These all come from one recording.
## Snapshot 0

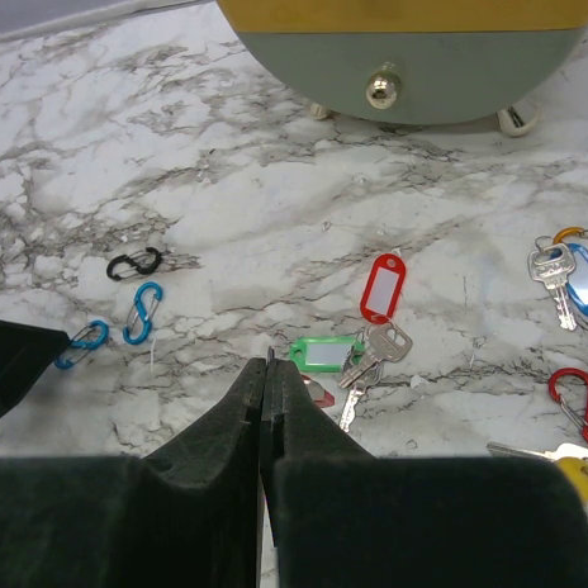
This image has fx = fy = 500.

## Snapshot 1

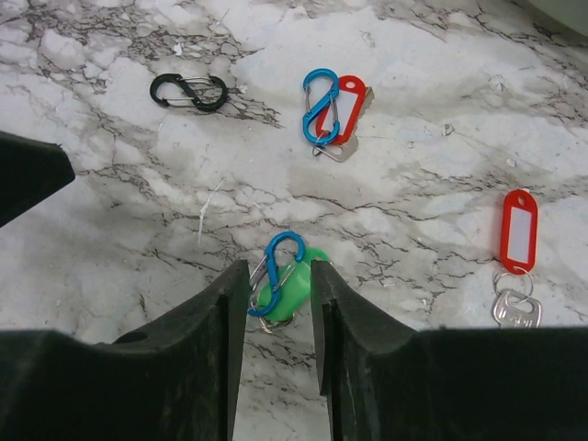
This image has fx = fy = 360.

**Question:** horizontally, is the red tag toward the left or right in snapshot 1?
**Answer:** right

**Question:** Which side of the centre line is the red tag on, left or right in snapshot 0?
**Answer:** right

